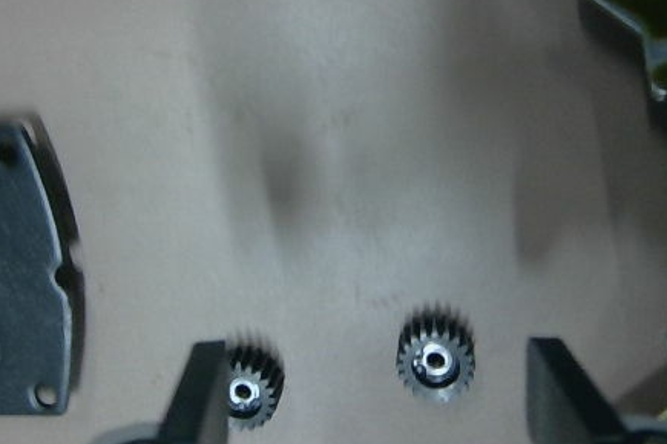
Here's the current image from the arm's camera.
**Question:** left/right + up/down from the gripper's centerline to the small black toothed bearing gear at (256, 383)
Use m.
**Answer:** 0.03 m left, 0.02 m down

